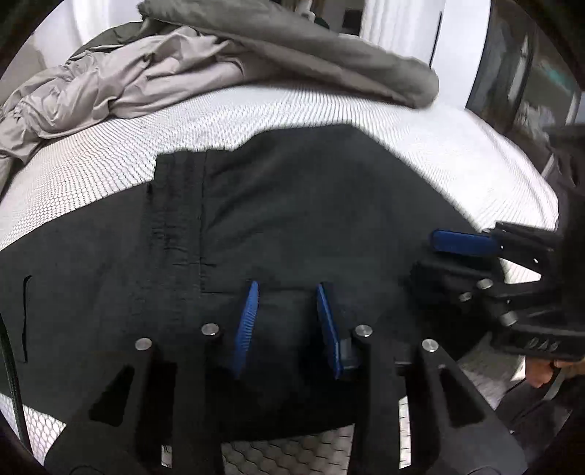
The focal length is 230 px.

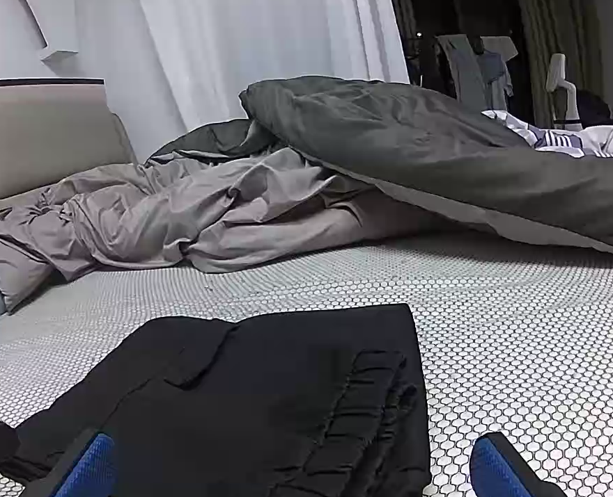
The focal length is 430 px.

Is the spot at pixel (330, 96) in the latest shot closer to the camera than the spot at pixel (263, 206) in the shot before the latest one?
no
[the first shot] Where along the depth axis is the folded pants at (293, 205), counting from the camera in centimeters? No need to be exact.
18
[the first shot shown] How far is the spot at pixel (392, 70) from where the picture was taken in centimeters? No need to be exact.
41
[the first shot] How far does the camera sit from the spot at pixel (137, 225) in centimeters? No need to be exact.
16
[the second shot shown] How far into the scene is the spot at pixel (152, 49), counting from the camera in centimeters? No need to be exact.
207
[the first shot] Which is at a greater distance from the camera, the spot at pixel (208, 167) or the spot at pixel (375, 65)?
spot at pixel (375, 65)
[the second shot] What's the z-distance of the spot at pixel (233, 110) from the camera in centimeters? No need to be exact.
215
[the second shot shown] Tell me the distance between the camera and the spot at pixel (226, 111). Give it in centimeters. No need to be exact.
215
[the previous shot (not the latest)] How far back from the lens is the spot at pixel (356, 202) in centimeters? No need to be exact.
19
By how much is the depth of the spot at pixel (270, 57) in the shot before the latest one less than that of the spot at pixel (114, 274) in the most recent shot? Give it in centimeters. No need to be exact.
46
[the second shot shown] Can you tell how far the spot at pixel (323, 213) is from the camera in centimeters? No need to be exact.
81
